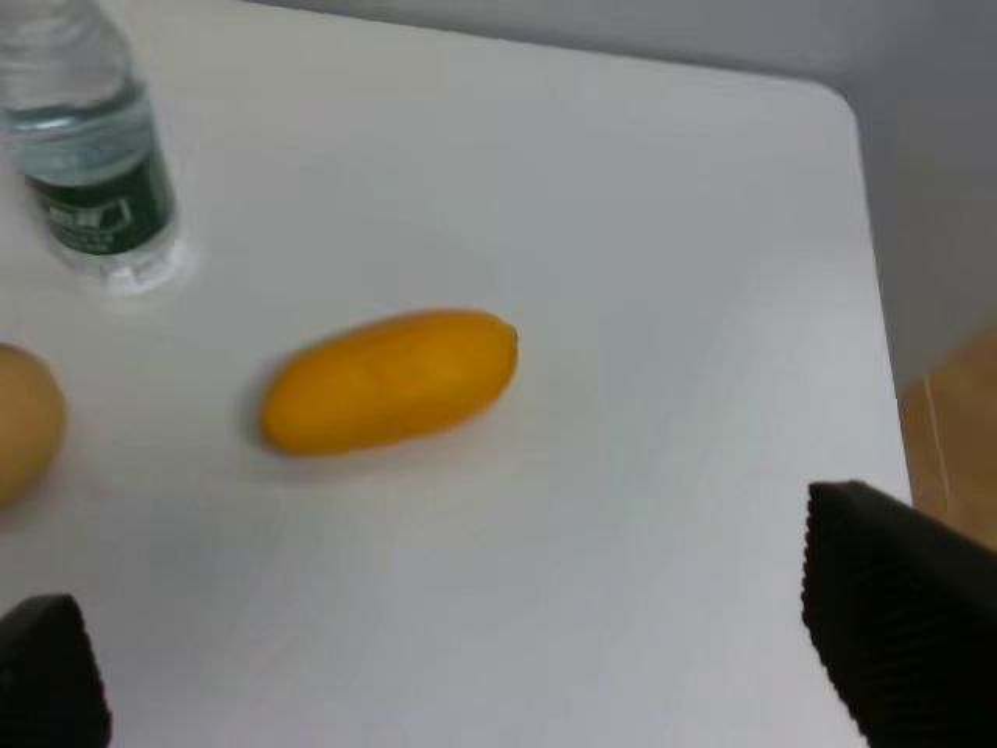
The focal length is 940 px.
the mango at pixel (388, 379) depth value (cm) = 37
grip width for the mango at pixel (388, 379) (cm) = 5
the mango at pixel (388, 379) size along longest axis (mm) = 111
